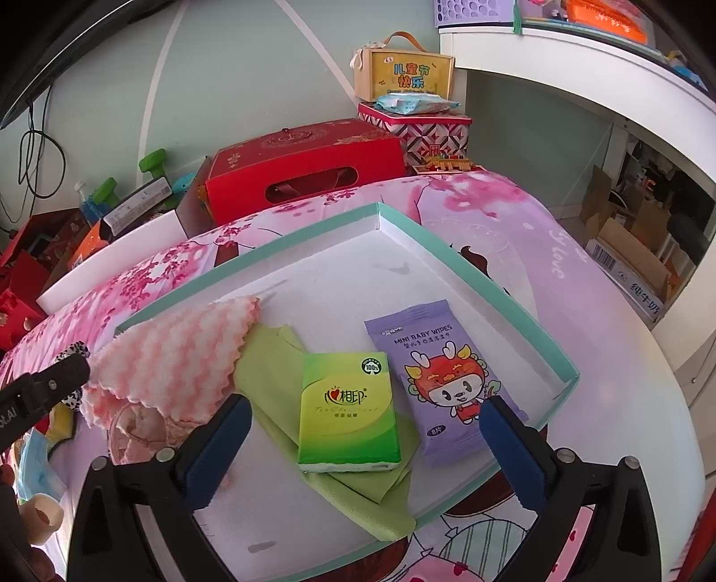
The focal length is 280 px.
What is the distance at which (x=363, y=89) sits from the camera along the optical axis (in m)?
0.449

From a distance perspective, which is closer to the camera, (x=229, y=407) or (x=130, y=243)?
(x=229, y=407)

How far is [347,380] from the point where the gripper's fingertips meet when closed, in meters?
0.014

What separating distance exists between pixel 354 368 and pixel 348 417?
28 mm

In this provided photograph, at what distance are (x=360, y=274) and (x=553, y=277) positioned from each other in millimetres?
183

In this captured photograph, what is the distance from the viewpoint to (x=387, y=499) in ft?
0.376

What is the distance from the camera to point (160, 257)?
29.1cm

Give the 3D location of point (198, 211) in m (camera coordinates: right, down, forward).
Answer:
(-0.287, -0.184, 0.395)

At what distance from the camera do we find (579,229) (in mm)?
1069

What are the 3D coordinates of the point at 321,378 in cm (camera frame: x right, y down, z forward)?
(-2.1, 3.2, 14.1)

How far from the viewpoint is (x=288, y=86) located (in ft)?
1.453

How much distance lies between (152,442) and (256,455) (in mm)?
66

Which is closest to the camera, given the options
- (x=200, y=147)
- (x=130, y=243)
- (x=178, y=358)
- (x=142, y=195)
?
(x=178, y=358)

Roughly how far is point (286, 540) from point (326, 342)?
0.133m

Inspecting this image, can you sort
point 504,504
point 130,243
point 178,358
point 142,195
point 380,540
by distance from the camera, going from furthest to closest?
point 142,195, point 130,243, point 178,358, point 504,504, point 380,540

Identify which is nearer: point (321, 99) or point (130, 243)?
point (130, 243)

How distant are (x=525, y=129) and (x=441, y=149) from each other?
0.556 metres

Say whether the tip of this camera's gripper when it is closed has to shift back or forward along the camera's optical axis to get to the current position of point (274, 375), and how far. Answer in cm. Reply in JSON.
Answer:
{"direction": "forward", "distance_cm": 3.3}

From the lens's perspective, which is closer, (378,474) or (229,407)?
(229,407)

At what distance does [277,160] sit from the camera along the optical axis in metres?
0.361

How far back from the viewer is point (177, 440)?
12.2 centimetres

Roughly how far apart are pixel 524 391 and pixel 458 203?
23.2 centimetres

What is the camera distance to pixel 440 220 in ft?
0.894

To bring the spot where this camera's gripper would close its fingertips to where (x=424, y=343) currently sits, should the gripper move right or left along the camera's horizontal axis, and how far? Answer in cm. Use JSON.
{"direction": "right", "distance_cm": 3.7}

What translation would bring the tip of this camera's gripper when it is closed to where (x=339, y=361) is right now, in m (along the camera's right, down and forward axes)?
(-0.014, -0.012, 0.020)

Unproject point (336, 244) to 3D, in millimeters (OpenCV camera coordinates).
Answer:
(-25, -69, 258)

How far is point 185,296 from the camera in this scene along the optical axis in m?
0.210
